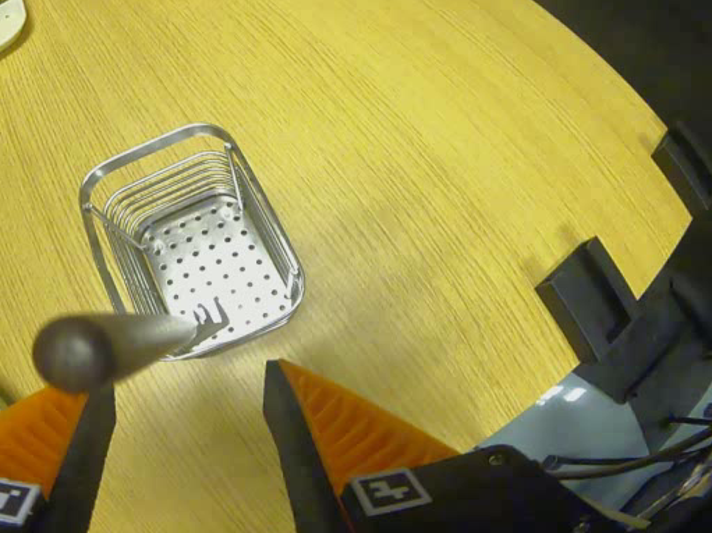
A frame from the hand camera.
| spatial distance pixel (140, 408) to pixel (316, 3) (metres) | 0.393 |
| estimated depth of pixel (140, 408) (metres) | 0.236 |
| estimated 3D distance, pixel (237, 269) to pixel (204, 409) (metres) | 0.100 |
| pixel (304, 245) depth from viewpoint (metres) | 0.274 |
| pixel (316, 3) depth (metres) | 0.335 |
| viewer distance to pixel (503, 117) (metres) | 0.321 |
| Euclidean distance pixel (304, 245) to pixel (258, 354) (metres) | 0.080 |
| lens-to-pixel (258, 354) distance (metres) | 0.255 |
